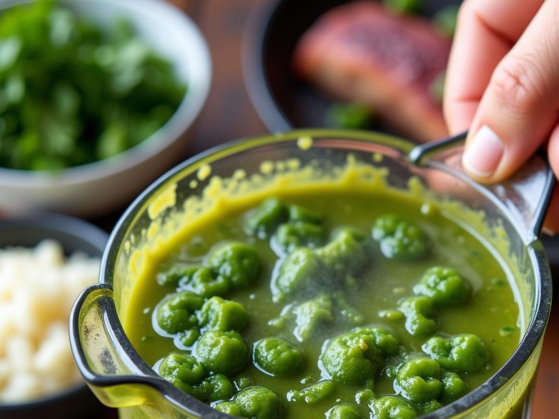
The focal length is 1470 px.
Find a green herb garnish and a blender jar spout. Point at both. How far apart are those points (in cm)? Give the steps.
Green herb garnish: pixel (349, 115), depth ≈ 76.0 cm
Blender jar spout: pixel (505, 193), depth ≈ 44.2 cm
Gap across the image ≈ 8.3 cm
Depth gap = 76.0 − 44.2 = 31.8 cm
Straight-line distance = √(gap across the image² + depth gap²) = √(8.3² + 31.8²) = 32.9 cm
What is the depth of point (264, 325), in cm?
42.9
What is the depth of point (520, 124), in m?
0.436
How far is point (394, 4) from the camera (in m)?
0.822
